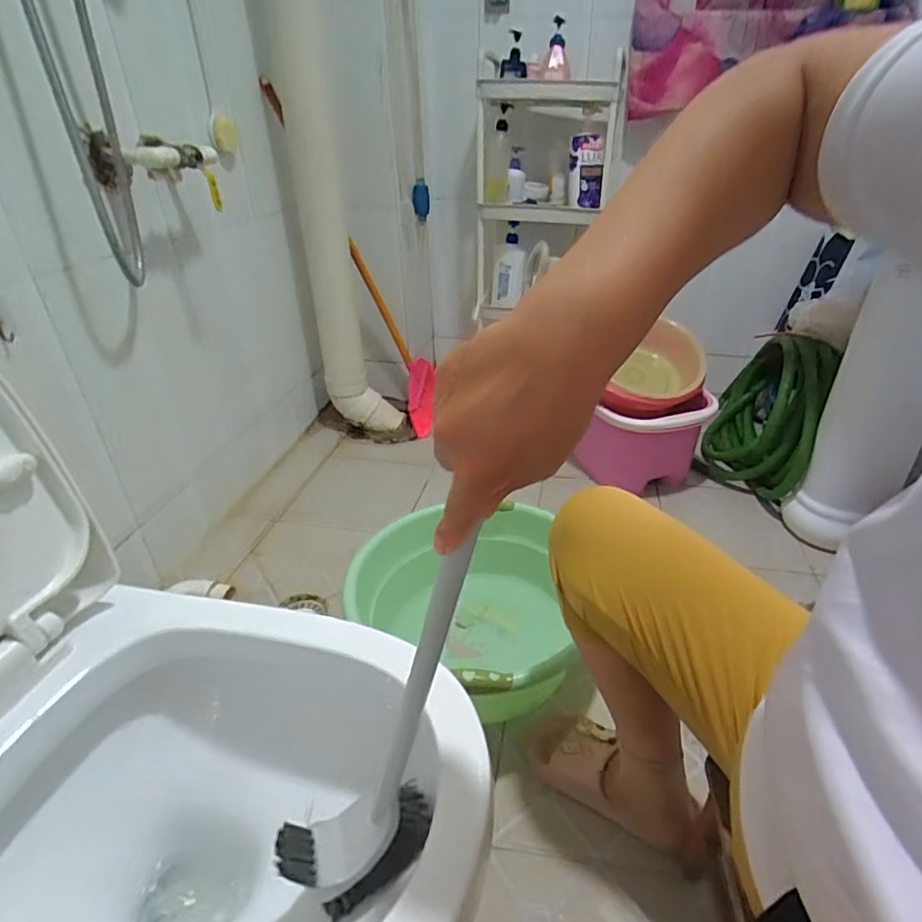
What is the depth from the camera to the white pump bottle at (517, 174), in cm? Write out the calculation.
Edges: (517, 146), (516, 203)
Real size across the view ≈ 15.4 cm
Size in the image = sqrt((517 - 516)^2 + (203 - 146)^2) = 57 px
Focal length ≈ 550 px
Distance = focal length * real size / size in the image = 550 * 15.4 / 57 = 148.6 cm
